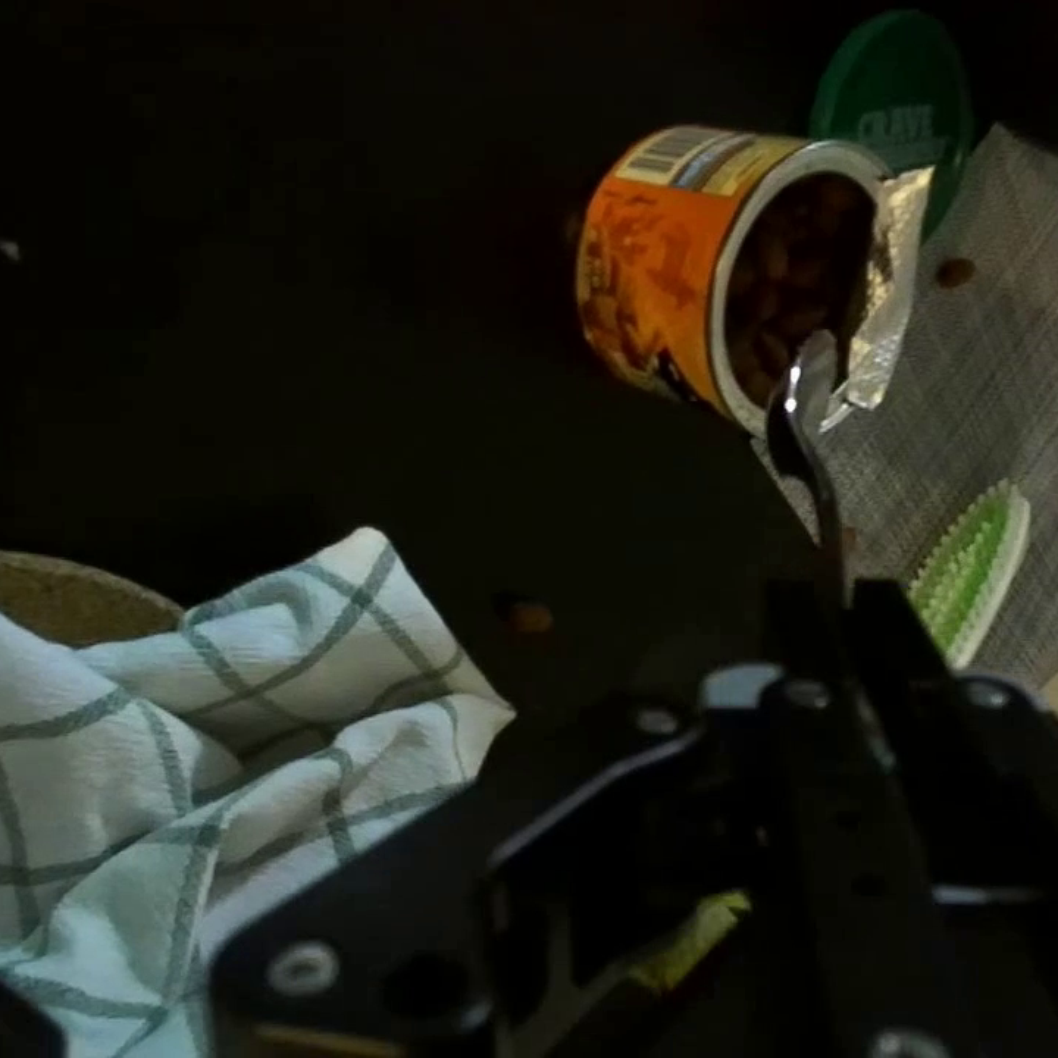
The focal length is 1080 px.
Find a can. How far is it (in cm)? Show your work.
Location: (681, 200)
Edges: (640, 385), (768, 136)
Size in the image = √((768 − 640)² + (385 − 136)²) = 280 px
Real size ≈ 7.9 cm
Depth = focal length × real size / size in the image = 1080 × 7.9 / 280 = 30.5 cm
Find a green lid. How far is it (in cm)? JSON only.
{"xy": [891, 93], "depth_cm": 38.2}
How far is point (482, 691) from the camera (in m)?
0.321
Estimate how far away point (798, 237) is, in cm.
31.9
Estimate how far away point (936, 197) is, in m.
0.414
